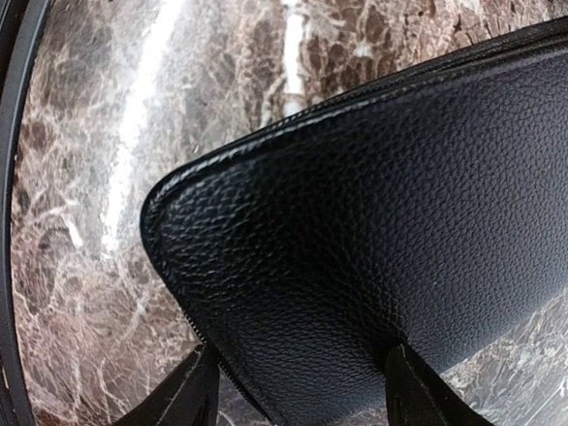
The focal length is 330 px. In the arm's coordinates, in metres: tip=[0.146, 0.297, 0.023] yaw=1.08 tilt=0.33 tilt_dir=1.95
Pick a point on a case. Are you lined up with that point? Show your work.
Case: pixel (407, 203)
Where the gripper would land: (302, 362)
Gap right in the image ~ 0.026 m
Gap up in the image ~ 0.050 m
Image right, in the arm's axes = (cos(yaw), sin(yaw)) = (cos(1.08), sin(1.08)) = (0.471, 0.882)
Image up, in the arm's axes = (-sin(yaw), cos(yaw)) = (-0.882, 0.471)
Move = gap right * image right + gap up * image up = 0.026 * (0.471, 0.882) + 0.050 * (-0.882, 0.471) = (-0.032, 0.046) m
New position = tip + move = (0.146, 0.297) + (-0.032, 0.046) = (0.114, 0.343) m
Distance to move = sqrt((-0.032)**2 + 0.046**2) = 0.056 m
Lined up (within 0.02 m)? 0.056 >= 0.02, so no
